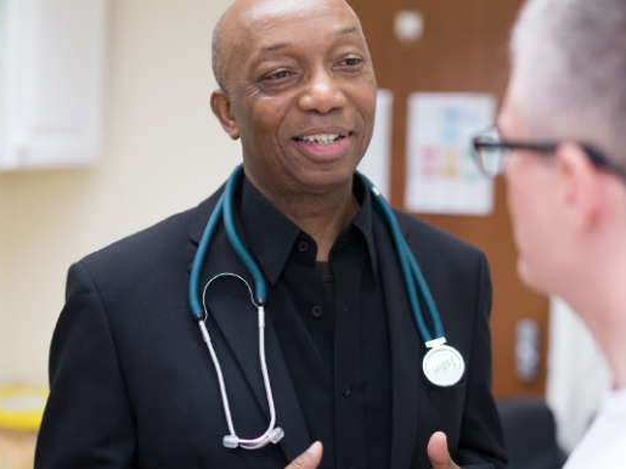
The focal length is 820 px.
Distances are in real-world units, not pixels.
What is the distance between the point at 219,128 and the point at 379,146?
680 millimetres

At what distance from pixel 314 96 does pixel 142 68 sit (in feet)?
6.11

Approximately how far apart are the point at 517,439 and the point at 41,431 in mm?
1621

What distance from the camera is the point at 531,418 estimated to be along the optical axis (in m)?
2.55

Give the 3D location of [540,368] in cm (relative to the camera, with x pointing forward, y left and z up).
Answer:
(326, -91, -54)

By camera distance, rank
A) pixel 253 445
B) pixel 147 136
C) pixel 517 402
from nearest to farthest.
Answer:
pixel 253 445 < pixel 517 402 < pixel 147 136

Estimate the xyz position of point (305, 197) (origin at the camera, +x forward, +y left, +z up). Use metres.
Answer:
(1.40, 0.01, 0.06)

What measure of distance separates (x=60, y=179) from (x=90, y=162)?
0.76 feet

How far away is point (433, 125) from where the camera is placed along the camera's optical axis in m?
3.24

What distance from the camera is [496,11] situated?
3.17m

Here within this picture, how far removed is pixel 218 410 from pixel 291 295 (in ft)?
0.75

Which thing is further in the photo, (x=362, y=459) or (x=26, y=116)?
(x=26, y=116)

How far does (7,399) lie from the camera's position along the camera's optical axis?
2995 millimetres

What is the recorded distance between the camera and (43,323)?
325 centimetres

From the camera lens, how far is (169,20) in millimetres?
2989

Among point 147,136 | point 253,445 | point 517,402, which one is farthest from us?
point 147,136

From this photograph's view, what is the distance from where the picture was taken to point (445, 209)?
129 inches

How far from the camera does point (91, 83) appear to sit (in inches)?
117

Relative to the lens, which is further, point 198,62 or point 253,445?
point 198,62

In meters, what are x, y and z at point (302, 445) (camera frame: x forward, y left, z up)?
(1.24, 0.02, -0.32)

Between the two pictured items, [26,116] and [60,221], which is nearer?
[26,116]

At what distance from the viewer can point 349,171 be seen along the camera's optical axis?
1372 millimetres

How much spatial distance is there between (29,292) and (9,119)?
0.85 meters
